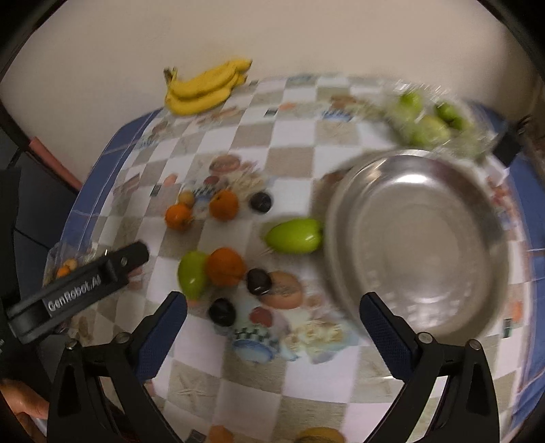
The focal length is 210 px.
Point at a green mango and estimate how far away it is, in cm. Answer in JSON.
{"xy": [298, 235], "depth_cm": 19.5}
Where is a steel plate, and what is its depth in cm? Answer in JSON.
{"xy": [413, 232], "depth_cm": 19.6}
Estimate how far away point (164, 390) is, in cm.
18.4
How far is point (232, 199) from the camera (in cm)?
24.2
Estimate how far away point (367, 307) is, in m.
0.10
